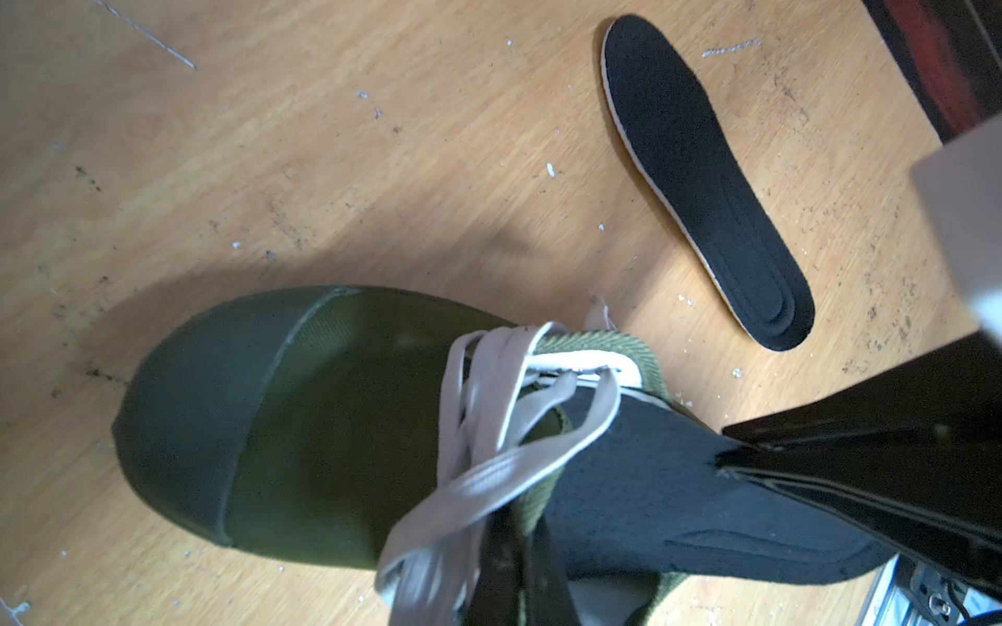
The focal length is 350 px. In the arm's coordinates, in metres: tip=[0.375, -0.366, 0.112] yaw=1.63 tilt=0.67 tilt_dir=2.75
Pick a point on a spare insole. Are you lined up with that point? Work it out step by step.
Spare insole: at (700, 180)
Spot straight below the gripper: (451, 441)
Error right in the image: about 0.168 m
Error up in the image: about 0.155 m
Image right, in the arm's axes = (cos(yaw), sin(yaw)) = (cos(1.63), sin(1.63)) = (-0.059, 0.998)
Image up, in the arm's axes = (-sin(yaw), cos(yaw)) = (-0.998, -0.059)
Move = error right * image right + error up * image up = 0.168 * (-0.059, 0.998) + 0.155 * (-0.998, -0.059) = (-0.165, 0.159) m
Target = tip + move = (0.375, -0.366) + (-0.165, 0.159) = (0.210, -0.207) m
Length of the move = sqrt((-0.165)^2 + 0.159^2) = 0.229 m
Lined up (within 0.02 m)? 0.229 >= 0.02, so no
